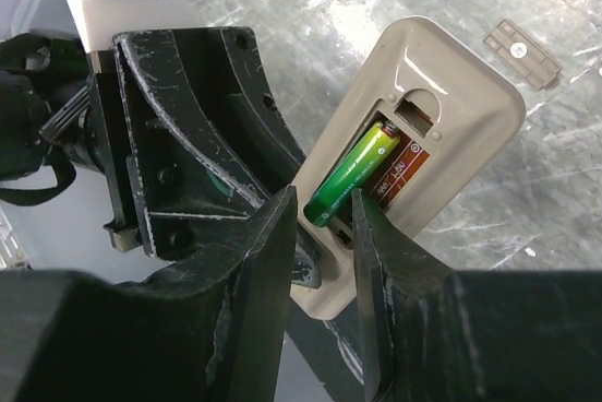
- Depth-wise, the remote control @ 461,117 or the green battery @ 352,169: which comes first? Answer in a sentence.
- Comparing the remote control @ 461,117 and the green battery @ 352,169, the smaller distance from the camera belongs to the remote control.
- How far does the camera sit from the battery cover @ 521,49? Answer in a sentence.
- The camera is separated from the battery cover @ 521,49 by 31.6 cm.
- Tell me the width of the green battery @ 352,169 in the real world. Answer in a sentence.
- To grasp the green battery @ 352,169, the gripper must open about 1.0 cm.
